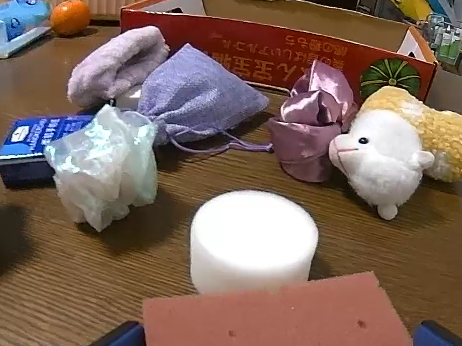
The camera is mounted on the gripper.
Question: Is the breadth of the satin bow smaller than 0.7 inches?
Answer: No

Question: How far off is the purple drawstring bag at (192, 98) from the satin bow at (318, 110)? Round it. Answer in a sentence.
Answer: My estimate is 4 inches.

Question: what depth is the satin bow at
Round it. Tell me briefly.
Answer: Looks like 10 inches.

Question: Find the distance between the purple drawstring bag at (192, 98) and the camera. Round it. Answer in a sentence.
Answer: I'd estimate 12 inches.

